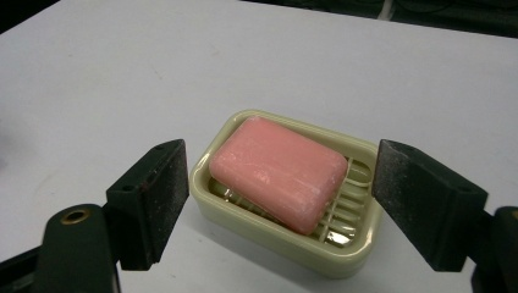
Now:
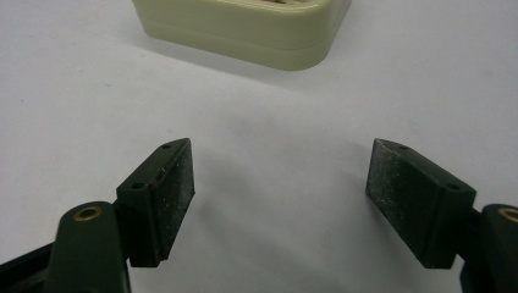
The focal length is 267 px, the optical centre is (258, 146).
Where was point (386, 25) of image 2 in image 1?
hidden
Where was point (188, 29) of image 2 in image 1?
[243, 232]
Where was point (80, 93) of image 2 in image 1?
[148, 282]
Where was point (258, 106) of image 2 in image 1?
out of view
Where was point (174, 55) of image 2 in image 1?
[228, 246]
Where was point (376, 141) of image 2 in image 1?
on the gripper
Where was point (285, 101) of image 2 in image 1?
out of view
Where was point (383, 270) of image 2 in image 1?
out of view
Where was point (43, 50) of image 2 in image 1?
hidden
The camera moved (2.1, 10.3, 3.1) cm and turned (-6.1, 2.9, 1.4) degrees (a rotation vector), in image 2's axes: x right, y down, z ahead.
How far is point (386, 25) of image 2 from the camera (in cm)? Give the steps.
Match in image 1: hidden, so can't triangulate
Depth by eye ≈ 15.4 cm
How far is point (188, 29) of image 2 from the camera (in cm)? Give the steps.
Match in image 1: (243, 232)
Lens distortion: small
Corrected for the turn = (243, 232) rotated by (6.1, -2.9, -1.4) degrees = (232, 202)
Shift in y = 202 - 29 = 173 px
Pixels from centre = 202 - 146 = 56 px
Depth = (focal length × move down - pixels from centre × move ahead) / shift = (267 × 10.3 - 56 × 3.1) / 173 = (2750.1 - 173.6) / 173 = 2576.5 / 173 = 14.9 cm
